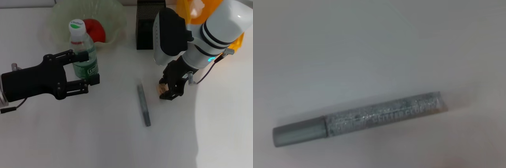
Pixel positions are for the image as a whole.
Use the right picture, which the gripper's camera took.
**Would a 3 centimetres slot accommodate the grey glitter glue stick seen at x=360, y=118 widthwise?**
Yep

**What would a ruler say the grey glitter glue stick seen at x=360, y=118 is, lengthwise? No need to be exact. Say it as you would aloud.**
Eleven centimetres

